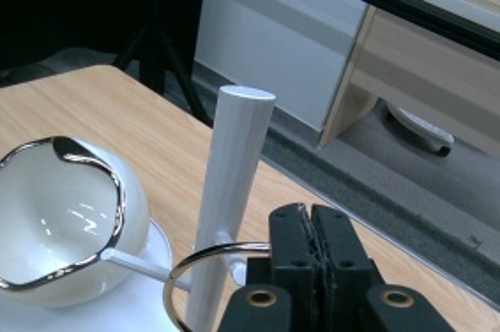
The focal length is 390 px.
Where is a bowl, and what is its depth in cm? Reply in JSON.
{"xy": [55, 209], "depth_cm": 34.0}
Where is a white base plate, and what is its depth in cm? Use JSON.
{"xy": [119, 322], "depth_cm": 31.8}
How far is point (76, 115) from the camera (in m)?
0.521
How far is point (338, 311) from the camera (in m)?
0.079
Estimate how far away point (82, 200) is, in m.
0.344
